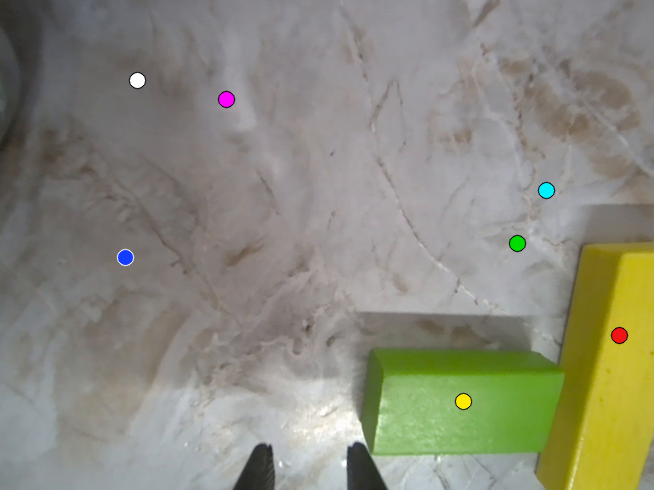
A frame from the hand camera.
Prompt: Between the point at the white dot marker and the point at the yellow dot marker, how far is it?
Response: 12.5 centimetres.

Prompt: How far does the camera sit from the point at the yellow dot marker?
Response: 10.0 centimetres.

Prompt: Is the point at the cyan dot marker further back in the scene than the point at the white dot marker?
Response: Yes.

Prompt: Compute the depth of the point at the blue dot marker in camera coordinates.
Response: 9.2 centimetres.

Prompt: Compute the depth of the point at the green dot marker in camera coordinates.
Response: 10.9 centimetres.

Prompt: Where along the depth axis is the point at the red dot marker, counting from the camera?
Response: 10.5 centimetres.

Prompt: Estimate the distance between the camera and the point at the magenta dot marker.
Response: 9.0 centimetres.

